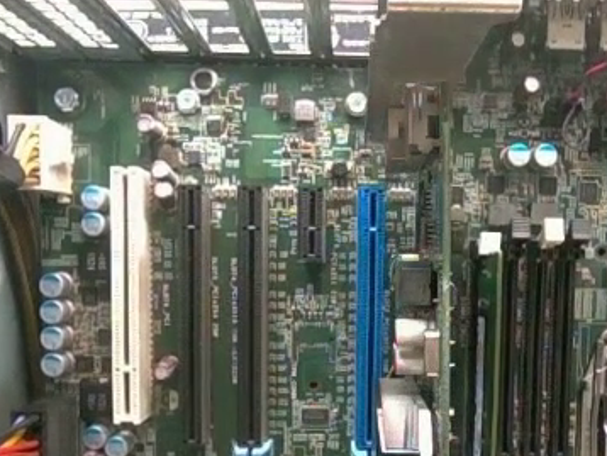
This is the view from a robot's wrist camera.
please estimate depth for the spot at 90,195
23.7 cm

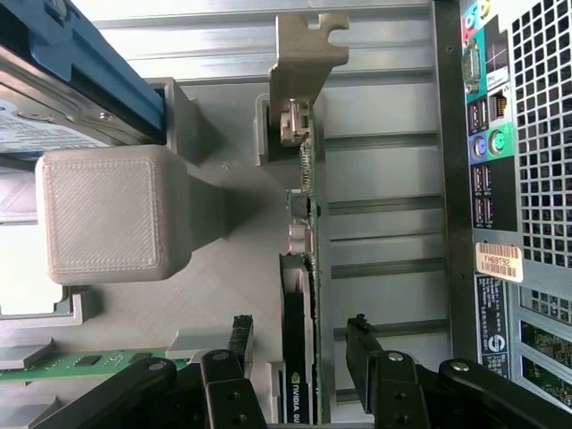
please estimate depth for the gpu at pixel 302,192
14.7 cm

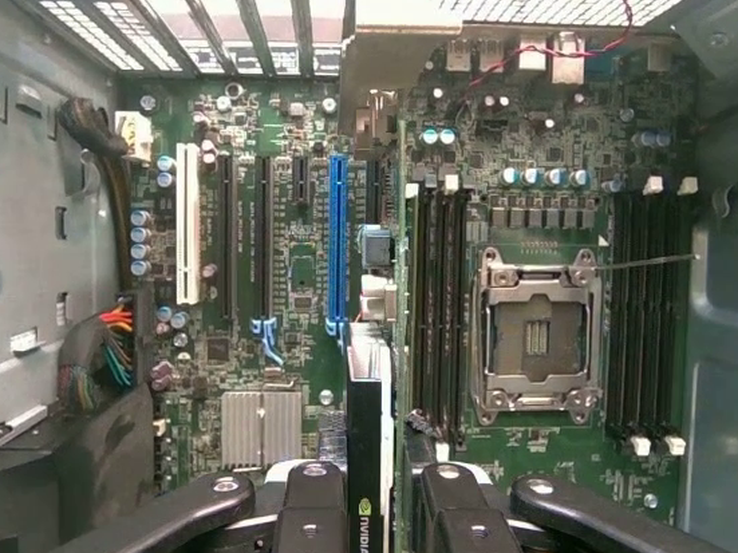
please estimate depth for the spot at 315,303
29.9 cm

